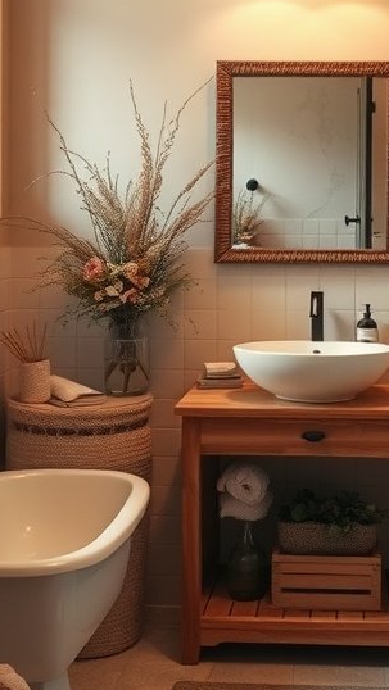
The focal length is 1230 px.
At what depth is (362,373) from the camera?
371cm

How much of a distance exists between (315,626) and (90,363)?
1.18 metres

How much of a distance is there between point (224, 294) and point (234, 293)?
36 millimetres

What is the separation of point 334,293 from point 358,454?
68cm

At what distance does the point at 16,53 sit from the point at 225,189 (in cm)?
86

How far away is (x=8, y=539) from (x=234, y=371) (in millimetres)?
960

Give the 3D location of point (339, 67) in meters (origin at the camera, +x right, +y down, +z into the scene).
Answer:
(0.49, -0.93, 4.06)

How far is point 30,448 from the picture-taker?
12.8 ft

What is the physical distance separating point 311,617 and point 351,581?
0.56 ft

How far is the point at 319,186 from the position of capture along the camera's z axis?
161 inches

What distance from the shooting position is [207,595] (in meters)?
4.05

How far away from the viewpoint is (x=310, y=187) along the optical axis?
13.4ft

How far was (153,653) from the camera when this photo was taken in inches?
157

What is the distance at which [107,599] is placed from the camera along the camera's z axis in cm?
307

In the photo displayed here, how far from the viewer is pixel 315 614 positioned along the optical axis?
12.8ft

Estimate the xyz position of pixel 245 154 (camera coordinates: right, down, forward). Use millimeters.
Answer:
(174, -646, 4134)

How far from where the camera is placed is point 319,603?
3.93m

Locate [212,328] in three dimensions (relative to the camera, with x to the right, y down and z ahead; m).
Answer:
(0.06, -0.06, 4.24)
